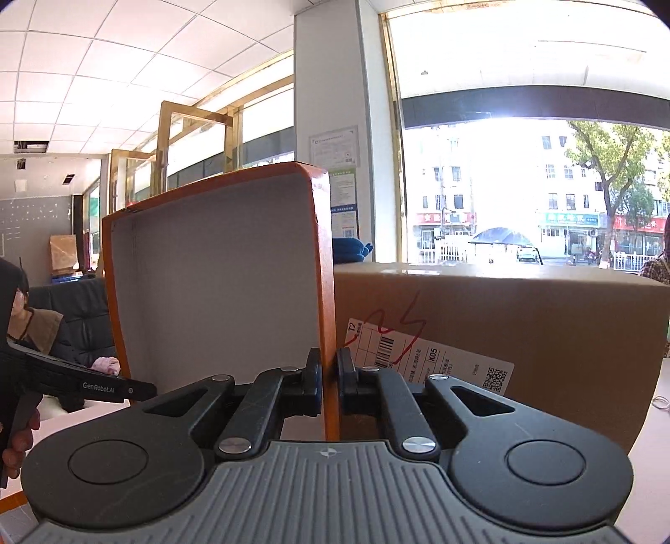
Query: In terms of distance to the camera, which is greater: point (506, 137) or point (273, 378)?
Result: Point (506, 137)
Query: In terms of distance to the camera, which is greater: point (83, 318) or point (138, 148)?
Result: Point (138, 148)
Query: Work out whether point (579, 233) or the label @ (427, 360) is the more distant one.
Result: Point (579, 233)
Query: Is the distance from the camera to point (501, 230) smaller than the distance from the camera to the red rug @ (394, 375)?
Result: Red rug not found
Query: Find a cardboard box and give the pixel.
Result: (524, 335)
